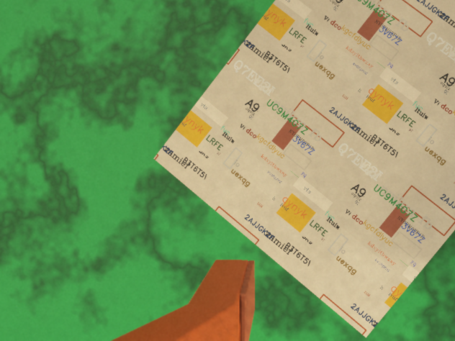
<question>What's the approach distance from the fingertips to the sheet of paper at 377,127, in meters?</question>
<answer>Approx. 0.269 m.</answer>
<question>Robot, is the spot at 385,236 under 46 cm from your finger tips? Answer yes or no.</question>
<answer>Yes.</answer>
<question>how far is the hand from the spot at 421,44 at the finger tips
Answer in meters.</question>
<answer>Approx. 0.291 m.</answer>
